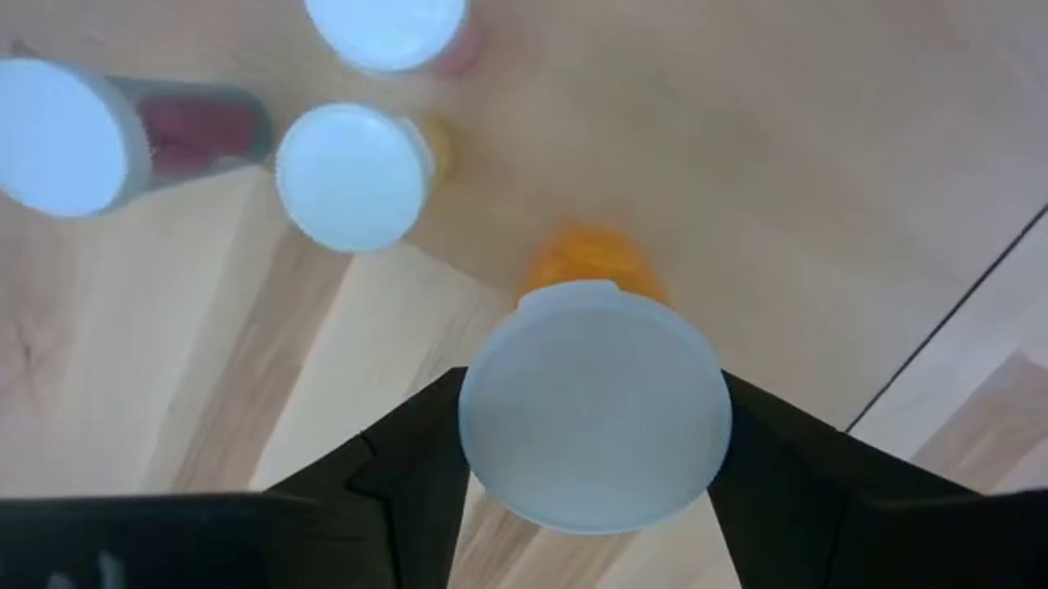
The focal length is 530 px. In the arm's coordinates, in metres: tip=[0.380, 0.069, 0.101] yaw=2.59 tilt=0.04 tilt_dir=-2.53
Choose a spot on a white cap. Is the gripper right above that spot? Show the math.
White cap: pixel (74, 144)
Where the gripper would land: (578, 392)
Error right in the image ~ -0.089 m
Error up in the image ~ 0.050 m
Image right, in the arm's axes = (cos(yaw), sin(yaw)) = (cos(2.59), sin(2.59)) = (-0.852, 0.524)
Image up, in the arm's axes = (-sin(yaw), cos(yaw)) = (-0.524, -0.852)
Move = error right * image right + error up * image up = -0.089 * (-0.852, 0.524) + 0.050 * (-0.524, -0.852) = (0.050, -0.089) m
New position = tip + move = (0.380, 0.069) + (0.050, -0.089) = (0.430, -0.020) m
Length of the move = sqrt(0.050**2 + (-0.089)**2) = 0.102 m
Lined up (within 0.02 m)? 0.102 >= 0.02, so no
